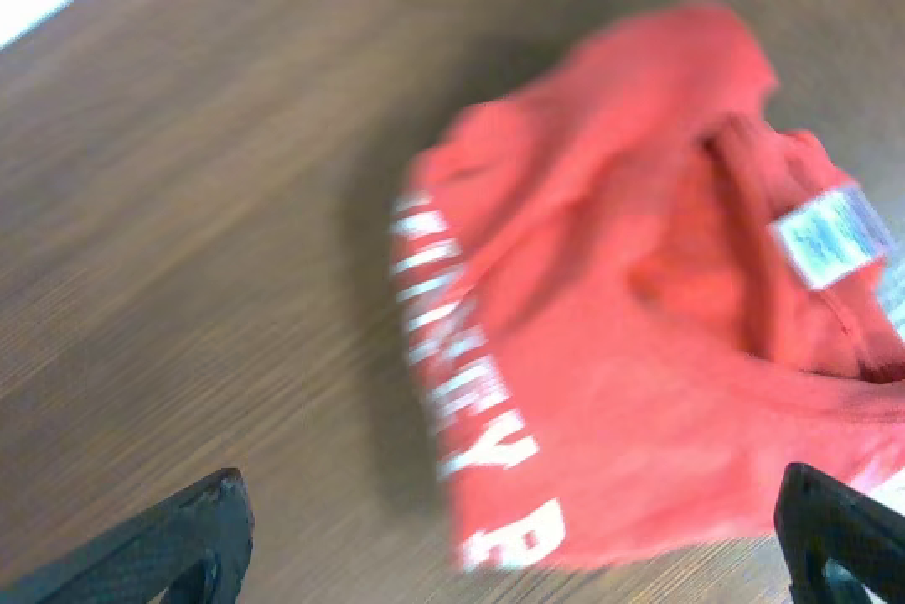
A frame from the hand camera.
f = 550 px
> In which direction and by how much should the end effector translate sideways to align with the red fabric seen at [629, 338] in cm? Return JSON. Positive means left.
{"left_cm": -4.7}
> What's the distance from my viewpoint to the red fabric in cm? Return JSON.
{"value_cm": 22.9}
